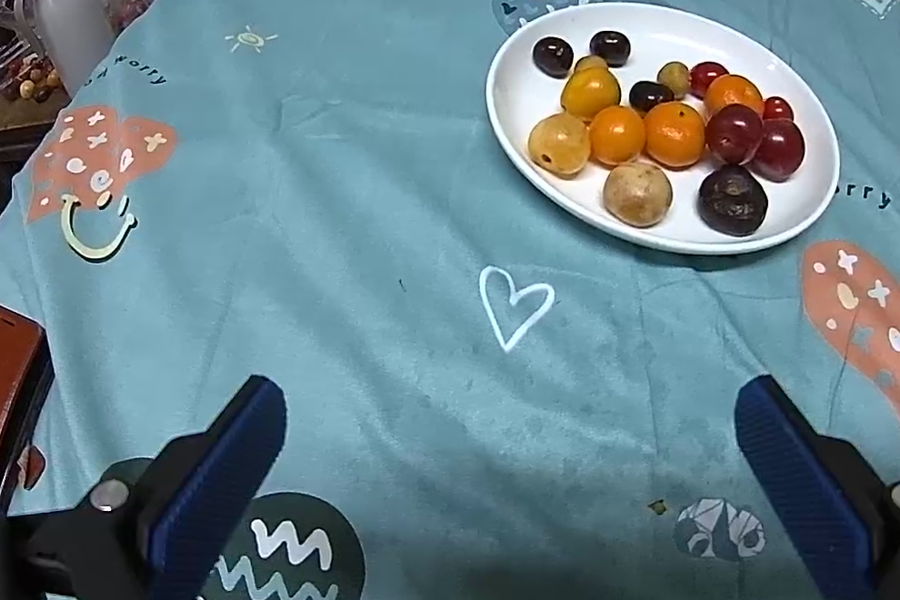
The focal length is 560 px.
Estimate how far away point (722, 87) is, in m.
0.365
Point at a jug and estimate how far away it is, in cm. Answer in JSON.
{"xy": [51, 5], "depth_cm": 64.6}
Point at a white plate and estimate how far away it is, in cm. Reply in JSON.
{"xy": [662, 35], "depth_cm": 44.4}
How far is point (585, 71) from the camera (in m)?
0.368
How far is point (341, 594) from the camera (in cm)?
19.8
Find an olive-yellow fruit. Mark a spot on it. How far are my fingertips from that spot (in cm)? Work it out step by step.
Where the fingertips would meet: pixel (506, 365), depth ~ 13.1 cm
Olive-yellow fruit: pixel (555, 141), depth ~ 33.1 cm
Ahead = object depth - fingertip depth = 33.1 - 13.1 = 20.0 cm
Right of the fingertips ~ 2.9 cm
Down from the fingertips ~ -8.2 cm
Total distance = sqrt(ahead**2 + right**2 + down**2) = sqrt(20.0**2 + 2.9**2 + (-8.2)**2) = 21.8 cm
